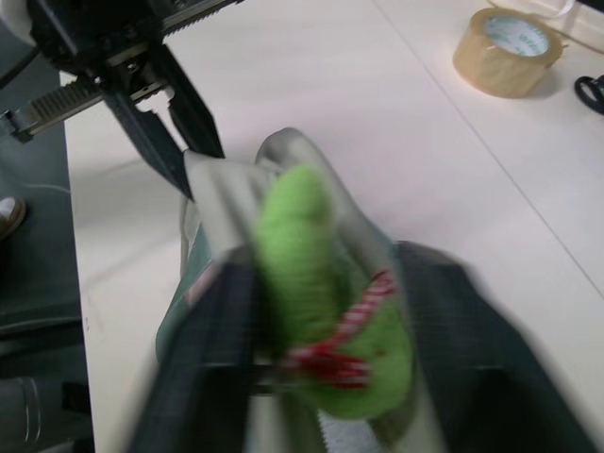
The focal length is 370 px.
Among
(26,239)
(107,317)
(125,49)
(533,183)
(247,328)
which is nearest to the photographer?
(247,328)

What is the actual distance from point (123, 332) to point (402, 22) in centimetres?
45.8

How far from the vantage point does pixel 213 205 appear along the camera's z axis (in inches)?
4.47

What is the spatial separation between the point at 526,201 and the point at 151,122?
319 millimetres

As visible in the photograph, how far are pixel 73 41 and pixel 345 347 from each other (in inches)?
5.37

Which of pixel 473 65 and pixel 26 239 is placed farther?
pixel 26 239

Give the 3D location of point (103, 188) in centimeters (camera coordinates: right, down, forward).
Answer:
(-15.1, -2.9, 29.2)

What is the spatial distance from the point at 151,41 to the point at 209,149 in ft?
0.158

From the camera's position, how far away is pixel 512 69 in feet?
1.278

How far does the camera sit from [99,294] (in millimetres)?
253

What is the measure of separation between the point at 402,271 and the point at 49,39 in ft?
0.490

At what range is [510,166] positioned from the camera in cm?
35.2

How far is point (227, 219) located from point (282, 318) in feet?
0.134

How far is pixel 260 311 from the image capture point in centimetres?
7.9

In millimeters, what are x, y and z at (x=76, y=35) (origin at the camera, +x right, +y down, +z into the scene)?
(-77, -67, 130)

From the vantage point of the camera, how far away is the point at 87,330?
242 mm

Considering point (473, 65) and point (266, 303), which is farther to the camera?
point (473, 65)

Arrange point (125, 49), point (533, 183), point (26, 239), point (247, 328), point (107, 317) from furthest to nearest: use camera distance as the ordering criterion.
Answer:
point (26, 239), point (533, 183), point (107, 317), point (125, 49), point (247, 328)

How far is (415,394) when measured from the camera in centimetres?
8.2

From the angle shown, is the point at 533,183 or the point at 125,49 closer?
the point at 125,49

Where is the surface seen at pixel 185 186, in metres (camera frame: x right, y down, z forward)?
(-0.044, -0.016, 0.149)

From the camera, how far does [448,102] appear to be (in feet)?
1.289

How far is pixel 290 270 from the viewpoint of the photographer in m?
0.082
